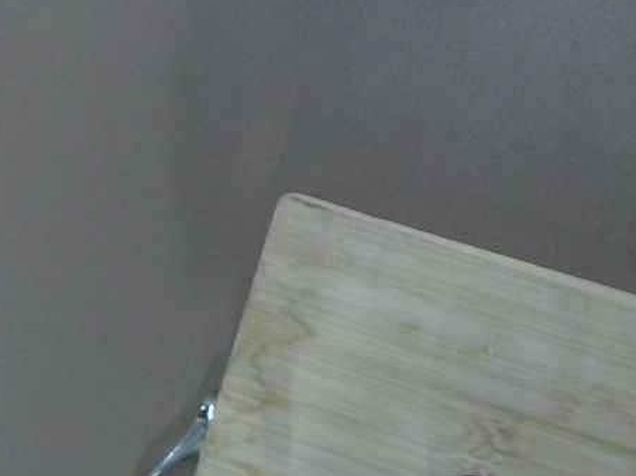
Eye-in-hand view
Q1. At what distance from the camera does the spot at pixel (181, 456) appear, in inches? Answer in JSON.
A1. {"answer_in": 8.0}

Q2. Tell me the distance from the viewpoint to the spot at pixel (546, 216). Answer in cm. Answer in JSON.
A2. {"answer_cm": 18.6}

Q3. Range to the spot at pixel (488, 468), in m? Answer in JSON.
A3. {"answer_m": 0.174}

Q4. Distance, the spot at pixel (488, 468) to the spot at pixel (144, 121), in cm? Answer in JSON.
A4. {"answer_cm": 14.3}

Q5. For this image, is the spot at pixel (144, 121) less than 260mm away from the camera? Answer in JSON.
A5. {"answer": true}

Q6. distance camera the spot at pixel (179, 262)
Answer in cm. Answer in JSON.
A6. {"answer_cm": 20.4}

